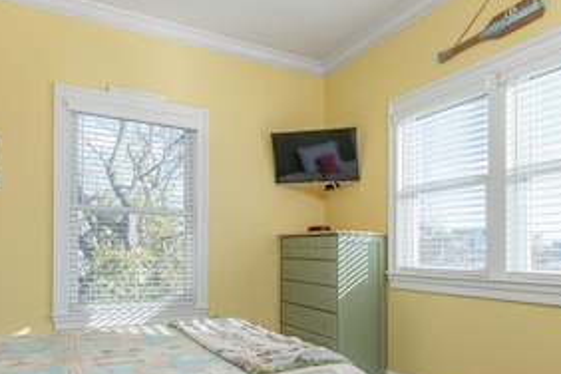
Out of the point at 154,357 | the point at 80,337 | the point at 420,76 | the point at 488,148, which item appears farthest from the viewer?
the point at 420,76

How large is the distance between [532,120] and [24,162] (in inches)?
129

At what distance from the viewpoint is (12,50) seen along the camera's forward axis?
3589 mm

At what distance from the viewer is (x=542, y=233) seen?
8.50 feet

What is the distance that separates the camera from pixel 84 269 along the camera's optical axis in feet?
11.8

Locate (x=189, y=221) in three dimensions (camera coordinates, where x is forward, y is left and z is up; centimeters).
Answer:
(400, 73, -33)

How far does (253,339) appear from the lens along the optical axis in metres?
2.23

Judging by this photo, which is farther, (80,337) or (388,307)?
(388,307)

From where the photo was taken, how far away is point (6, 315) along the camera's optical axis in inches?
128

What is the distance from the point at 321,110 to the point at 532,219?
8.21 feet

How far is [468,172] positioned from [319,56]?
6.73ft

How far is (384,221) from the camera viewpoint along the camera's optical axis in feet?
12.5

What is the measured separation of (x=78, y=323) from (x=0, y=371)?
1.73 metres

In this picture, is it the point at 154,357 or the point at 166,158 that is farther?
the point at 166,158

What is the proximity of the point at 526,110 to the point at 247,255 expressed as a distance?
7.89ft

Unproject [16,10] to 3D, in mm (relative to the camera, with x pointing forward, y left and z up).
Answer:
(3651, 1769, 1123)

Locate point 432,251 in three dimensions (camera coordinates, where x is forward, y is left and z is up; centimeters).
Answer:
(336, -111, -49)

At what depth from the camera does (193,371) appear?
5.74 ft

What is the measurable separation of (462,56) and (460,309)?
5.34ft

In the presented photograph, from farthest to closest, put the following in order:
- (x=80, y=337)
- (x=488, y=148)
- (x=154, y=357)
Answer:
(x=488, y=148), (x=80, y=337), (x=154, y=357)

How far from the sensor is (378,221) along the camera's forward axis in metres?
3.87

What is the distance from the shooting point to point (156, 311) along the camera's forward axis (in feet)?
12.2

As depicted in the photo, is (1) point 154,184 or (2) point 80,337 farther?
(1) point 154,184
